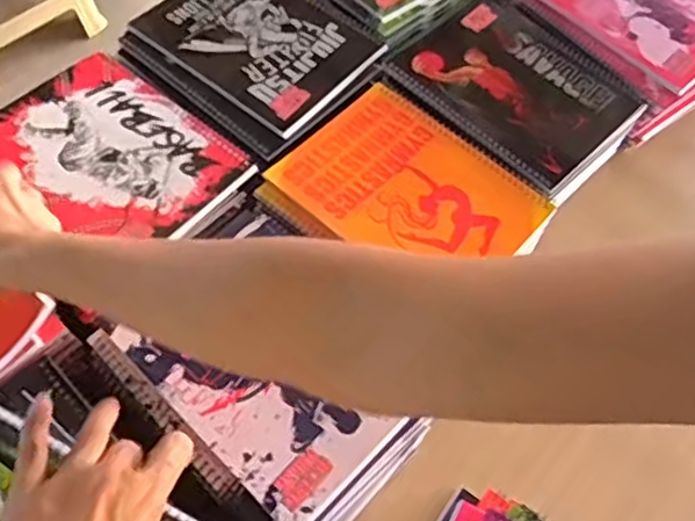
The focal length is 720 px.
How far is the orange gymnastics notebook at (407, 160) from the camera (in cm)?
58.9
